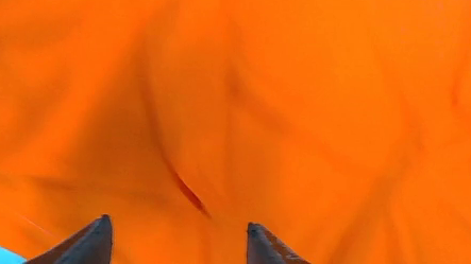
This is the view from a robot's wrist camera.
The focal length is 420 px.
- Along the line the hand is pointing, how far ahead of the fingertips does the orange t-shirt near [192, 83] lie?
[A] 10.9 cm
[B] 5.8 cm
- A
